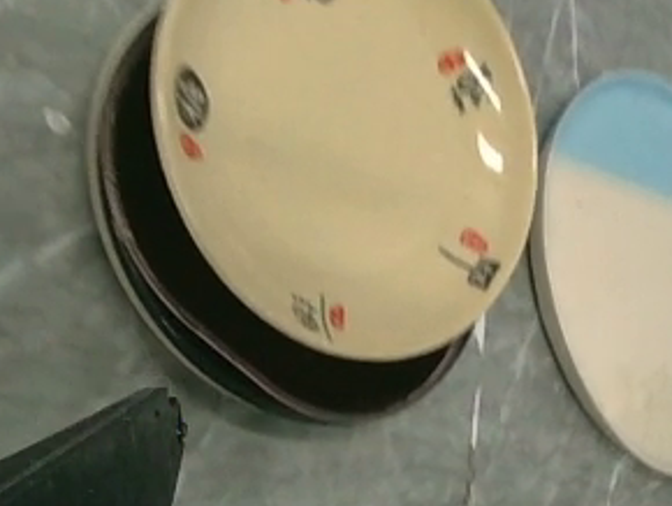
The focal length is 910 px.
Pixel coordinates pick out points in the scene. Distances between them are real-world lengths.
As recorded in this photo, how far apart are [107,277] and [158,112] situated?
55 mm

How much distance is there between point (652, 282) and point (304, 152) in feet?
0.72

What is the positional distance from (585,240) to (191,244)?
8.41 inches

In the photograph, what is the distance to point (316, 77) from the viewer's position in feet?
1.02

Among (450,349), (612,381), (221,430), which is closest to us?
(221,430)

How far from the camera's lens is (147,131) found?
0.866 feet

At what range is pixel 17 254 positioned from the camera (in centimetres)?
26.8

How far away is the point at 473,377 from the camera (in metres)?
0.36

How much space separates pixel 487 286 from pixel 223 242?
104 millimetres

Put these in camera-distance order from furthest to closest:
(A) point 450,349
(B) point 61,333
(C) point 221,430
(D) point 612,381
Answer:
(D) point 612,381 → (A) point 450,349 → (C) point 221,430 → (B) point 61,333

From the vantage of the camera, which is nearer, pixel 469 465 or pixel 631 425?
pixel 469 465

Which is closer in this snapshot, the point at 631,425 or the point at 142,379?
the point at 142,379

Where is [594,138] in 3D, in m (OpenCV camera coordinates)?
(0.126, -0.056, 0.434)

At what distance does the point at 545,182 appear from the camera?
40.3 cm

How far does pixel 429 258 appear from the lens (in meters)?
0.33

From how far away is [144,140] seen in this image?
0.861 ft

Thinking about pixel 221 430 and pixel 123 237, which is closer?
pixel 123 237

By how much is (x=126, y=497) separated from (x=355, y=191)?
198 mm

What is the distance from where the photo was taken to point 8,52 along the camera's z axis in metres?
0.28

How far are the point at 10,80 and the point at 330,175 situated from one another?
0.325ft

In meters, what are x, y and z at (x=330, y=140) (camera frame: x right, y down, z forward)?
(-0.001, -0.038, 0.313)

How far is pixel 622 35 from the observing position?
48.5 cm

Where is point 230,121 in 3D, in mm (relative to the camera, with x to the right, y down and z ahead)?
(-31, -40, 289)
